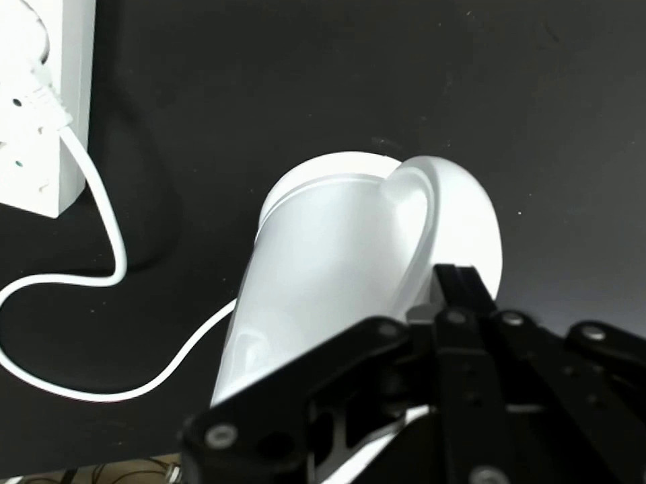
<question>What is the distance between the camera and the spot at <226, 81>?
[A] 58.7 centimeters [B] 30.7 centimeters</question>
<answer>B</answer>
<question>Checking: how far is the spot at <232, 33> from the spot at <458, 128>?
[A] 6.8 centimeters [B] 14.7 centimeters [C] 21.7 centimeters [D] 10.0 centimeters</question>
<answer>B</answer>
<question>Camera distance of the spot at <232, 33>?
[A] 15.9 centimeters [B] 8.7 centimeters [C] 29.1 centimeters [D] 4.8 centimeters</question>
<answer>C</answer>
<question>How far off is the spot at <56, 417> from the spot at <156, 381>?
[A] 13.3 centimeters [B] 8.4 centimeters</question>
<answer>A</answer>
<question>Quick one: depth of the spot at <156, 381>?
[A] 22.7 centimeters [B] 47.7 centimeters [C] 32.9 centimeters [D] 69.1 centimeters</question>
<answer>B</answer>
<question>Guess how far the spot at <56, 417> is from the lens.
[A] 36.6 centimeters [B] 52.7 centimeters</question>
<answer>B</answer>
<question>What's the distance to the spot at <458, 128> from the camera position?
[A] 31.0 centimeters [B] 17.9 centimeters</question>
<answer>A</answer>
